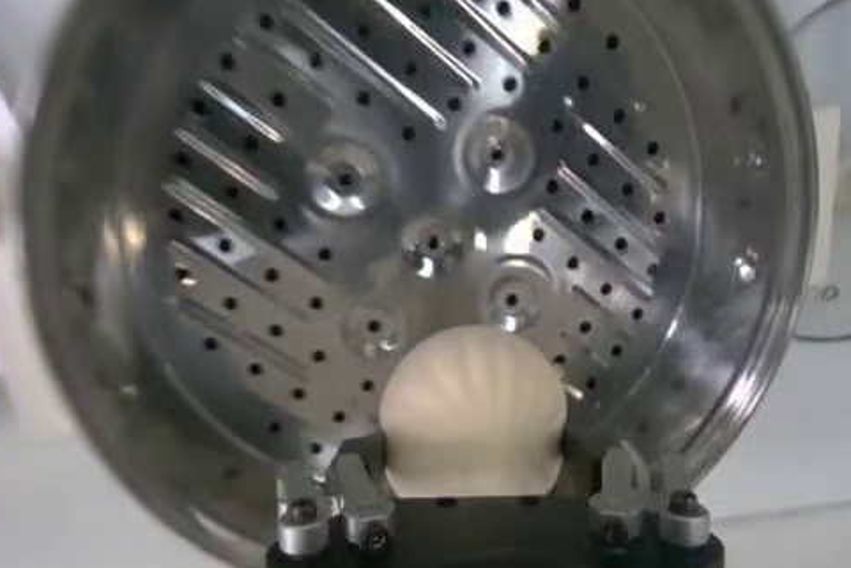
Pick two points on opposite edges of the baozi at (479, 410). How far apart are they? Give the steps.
Actual size ≈ 7.3 cm
Edge pixels: (379, 412), (566, 409)
Size in the image = √((566 − 379)² + (412 − 409)²) = 187 px
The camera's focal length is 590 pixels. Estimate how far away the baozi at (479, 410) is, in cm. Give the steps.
Depth = focal length × actual size / size in the image = 590 × 7.3 / 187 = 23.0 cm
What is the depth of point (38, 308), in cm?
19.4
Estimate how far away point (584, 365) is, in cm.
29.3
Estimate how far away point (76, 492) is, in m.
0.38
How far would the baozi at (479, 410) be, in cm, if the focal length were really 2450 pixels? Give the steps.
Depth = focal length × actual size / size in the image = 2450 × 7.3 / 187 = 95.6 cm
